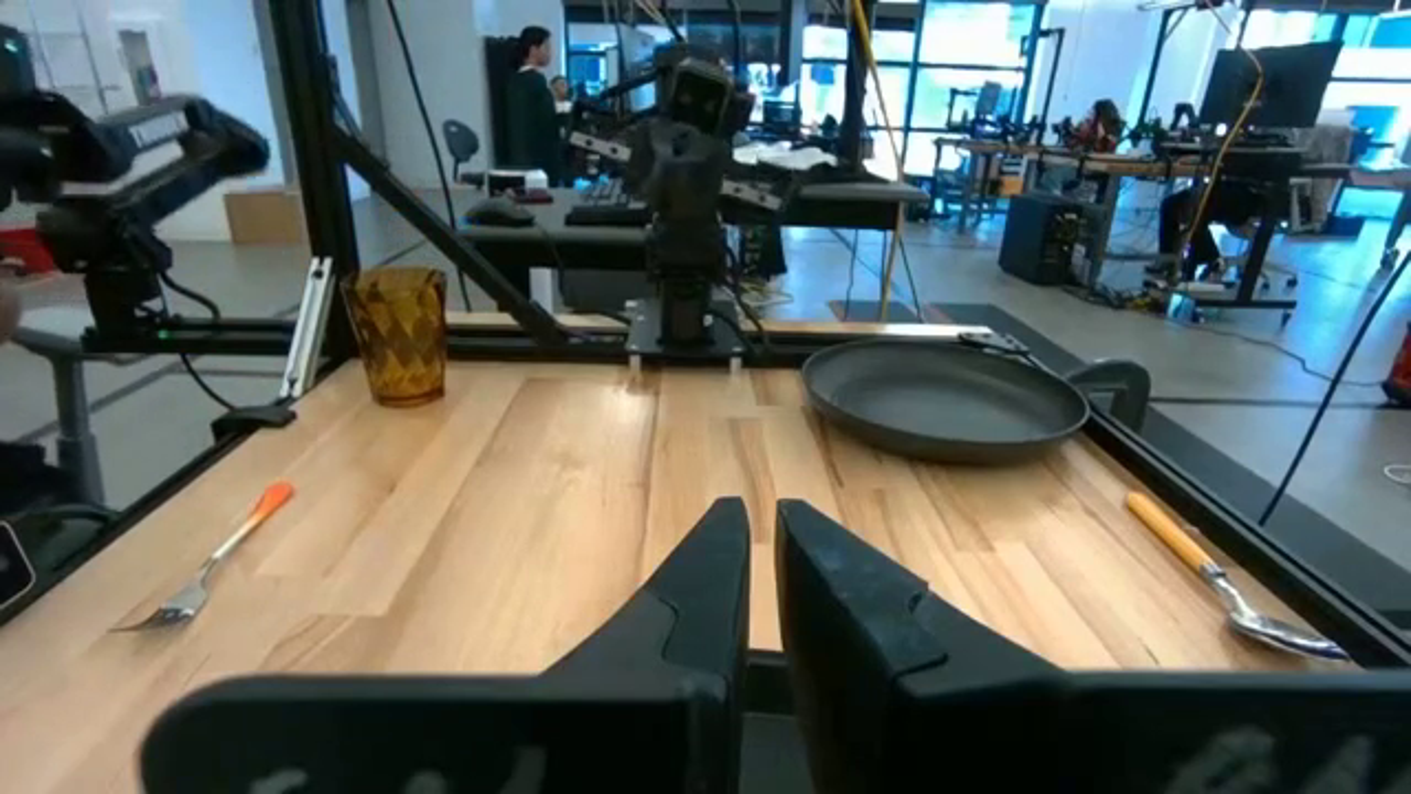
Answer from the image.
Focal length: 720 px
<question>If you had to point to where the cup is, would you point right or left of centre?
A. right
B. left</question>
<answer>B</answer>
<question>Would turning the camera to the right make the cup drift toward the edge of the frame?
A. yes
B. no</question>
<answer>A</answer>
